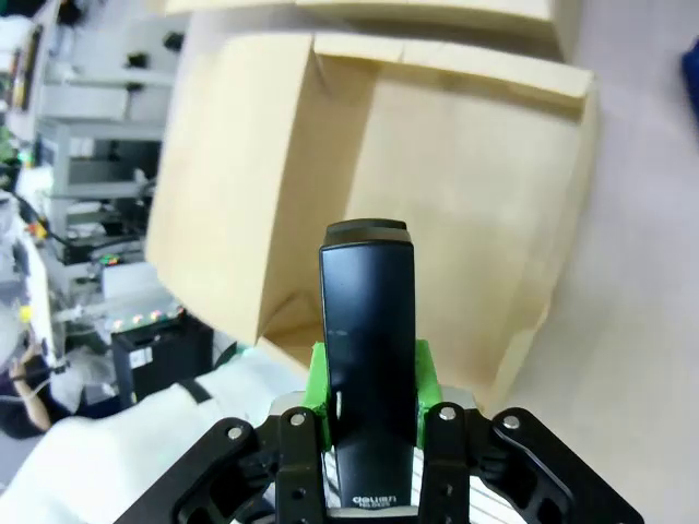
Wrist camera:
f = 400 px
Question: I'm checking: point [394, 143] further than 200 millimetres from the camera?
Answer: Yes.

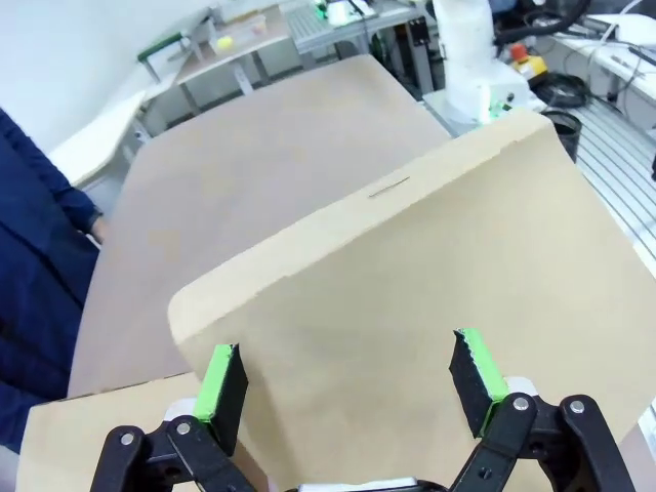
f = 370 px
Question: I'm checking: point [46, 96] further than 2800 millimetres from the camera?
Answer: No.

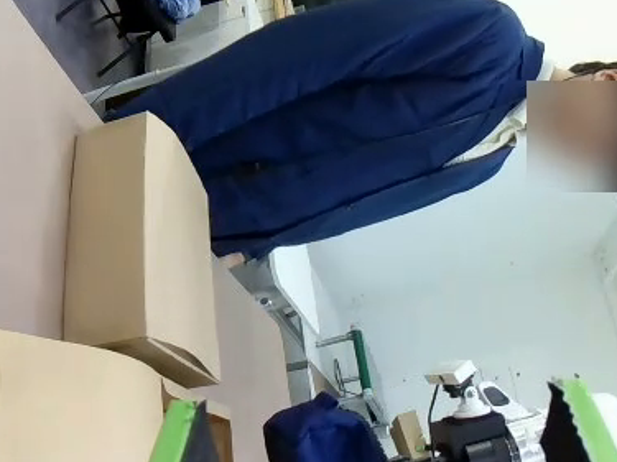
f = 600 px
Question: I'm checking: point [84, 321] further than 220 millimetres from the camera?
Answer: Yes.

